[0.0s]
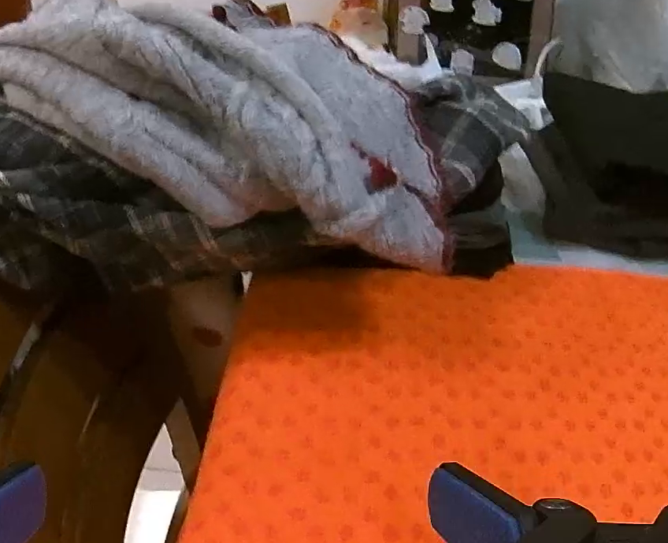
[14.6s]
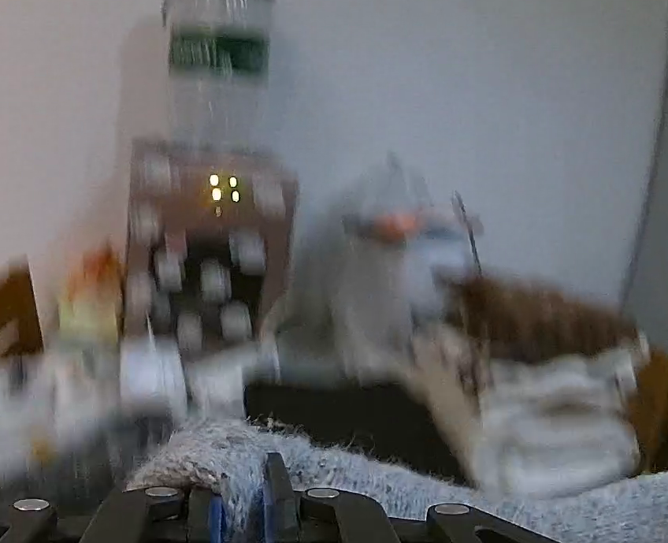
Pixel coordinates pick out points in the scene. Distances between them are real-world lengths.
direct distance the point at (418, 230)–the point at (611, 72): 35.4 inches
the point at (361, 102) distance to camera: 46.4 inches
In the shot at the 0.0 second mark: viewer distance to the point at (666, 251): 23.5 inches
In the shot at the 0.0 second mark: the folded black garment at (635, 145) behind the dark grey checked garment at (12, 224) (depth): 8.4 inches
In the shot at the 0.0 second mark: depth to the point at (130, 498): 21.2 inches
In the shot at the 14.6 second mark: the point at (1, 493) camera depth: 14.4 inches
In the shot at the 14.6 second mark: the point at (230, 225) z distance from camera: 37.4 inches
